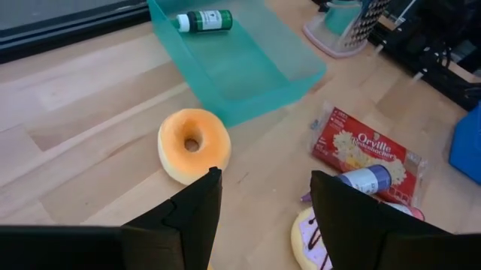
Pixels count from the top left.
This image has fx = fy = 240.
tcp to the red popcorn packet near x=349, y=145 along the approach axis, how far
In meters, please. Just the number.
0.246
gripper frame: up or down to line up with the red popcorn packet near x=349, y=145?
down
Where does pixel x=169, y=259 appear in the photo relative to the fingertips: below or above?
below
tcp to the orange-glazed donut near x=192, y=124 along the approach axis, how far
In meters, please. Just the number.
0.185
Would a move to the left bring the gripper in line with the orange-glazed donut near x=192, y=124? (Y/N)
Y
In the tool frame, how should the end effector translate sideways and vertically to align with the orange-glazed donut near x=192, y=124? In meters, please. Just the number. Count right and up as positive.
-0.071, -0.031
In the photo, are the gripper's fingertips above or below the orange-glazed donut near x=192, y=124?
below
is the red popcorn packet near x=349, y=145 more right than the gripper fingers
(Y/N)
Y
